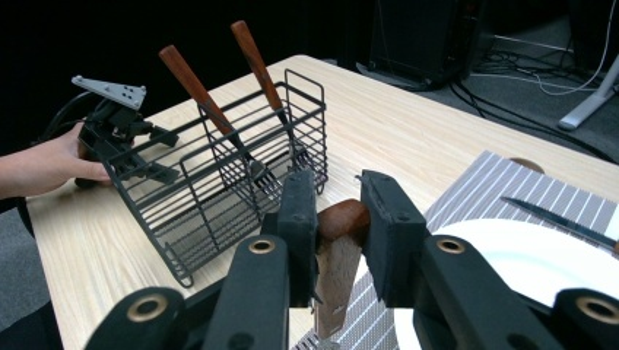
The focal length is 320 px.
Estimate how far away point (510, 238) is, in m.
0.300
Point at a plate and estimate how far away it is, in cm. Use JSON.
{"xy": [545, 261], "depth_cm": 28.7}
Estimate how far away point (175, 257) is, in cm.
34.8
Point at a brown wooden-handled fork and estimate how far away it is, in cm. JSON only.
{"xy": [264, 178], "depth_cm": 36.8}
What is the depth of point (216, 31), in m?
1.338
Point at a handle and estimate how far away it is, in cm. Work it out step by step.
Location: (171, 56)
Edges: (165, 49), (229, 131)
Apparent span = √((229 − 165)² + (131 − 49)²) = 104 px
Actual span ≈ 9.5 cm
Depth = focal length × actual span ÷ apparent span = 320 × 9.5 ÷ 104 = 29.2 cm
